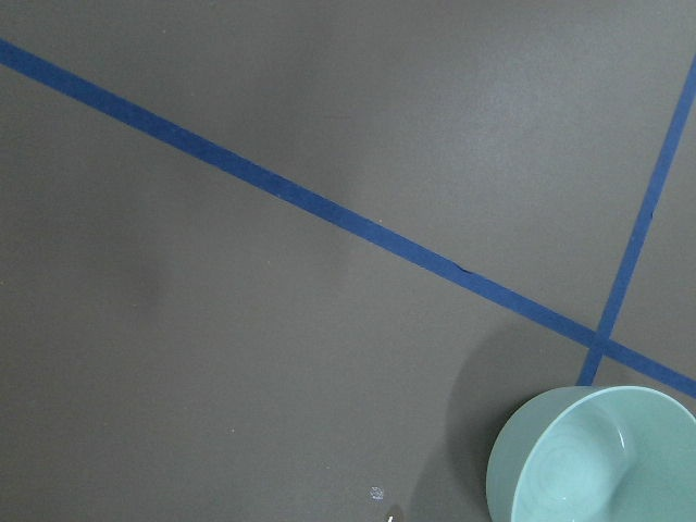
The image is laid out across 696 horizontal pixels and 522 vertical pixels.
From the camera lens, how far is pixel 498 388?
276mm

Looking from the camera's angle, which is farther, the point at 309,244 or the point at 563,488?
the point at 563,488

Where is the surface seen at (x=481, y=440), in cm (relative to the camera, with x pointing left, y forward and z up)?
(-7.2, 27.4, -9.7)

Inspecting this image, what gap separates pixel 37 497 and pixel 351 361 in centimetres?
15.6

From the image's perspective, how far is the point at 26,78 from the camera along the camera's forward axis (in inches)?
8.88

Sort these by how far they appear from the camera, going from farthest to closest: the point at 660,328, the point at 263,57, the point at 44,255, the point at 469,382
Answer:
the point at 660,328 → the point at 469,382 → the point at 263,57 → the point at 44,255

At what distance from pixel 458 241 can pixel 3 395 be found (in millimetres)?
229

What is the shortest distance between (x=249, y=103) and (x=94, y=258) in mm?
103

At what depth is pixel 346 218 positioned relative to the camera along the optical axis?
0.26 metres

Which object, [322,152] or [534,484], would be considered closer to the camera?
[322,152]

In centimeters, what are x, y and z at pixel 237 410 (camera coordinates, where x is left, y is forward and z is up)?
(5.4, 24.7, -7.2)

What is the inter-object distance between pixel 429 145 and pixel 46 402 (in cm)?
22.3

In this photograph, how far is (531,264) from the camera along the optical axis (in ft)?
0.92

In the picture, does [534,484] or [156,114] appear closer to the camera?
[156,114]

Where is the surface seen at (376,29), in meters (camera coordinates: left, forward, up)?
(-0.015, 0.262, 0.121)

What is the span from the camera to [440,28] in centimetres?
26.9

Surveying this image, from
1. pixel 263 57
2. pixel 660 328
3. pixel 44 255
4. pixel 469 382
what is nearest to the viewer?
pixel 44 255

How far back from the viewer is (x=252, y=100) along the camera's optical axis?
24.8 cm

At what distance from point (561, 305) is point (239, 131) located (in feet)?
0.65

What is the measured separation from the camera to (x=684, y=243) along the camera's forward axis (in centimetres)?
30.4

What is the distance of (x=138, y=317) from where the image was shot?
0.24 meters

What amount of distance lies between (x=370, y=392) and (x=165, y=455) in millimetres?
103

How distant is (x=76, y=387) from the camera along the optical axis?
0.757ft
